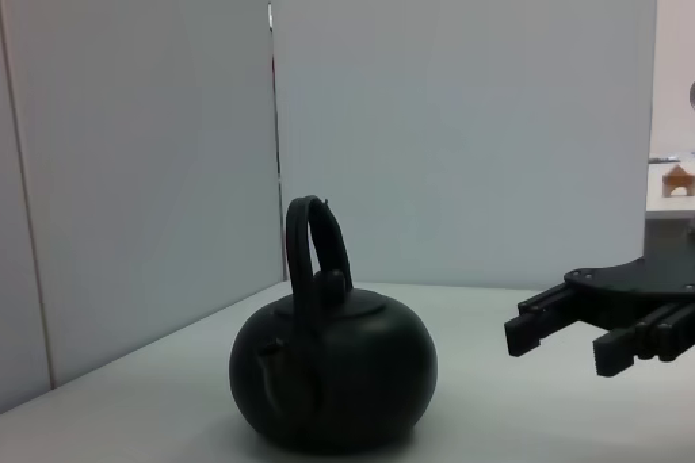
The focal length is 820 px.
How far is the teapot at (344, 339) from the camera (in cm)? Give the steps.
Actual size ≈ 11.7 cm
Edge pixels: (263, 307), (435, 376)
Apparent size = √((435 - 263)² + (376 - 307)²) = 185 px
Depth = focal length · actual size / apparent size = 820 · 11.7 / 185 = 51.9 cm
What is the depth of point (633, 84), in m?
0.790
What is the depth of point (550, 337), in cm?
70.9
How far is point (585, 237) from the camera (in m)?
0.848
